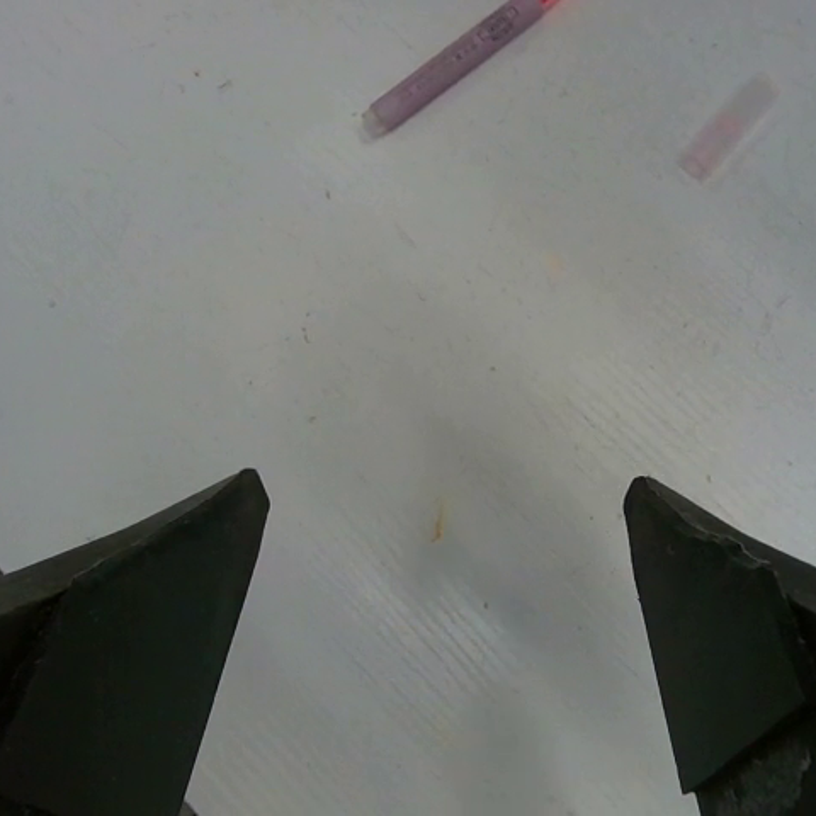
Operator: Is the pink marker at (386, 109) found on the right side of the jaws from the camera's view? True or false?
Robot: false
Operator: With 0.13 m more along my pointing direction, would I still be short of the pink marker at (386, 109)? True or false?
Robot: true
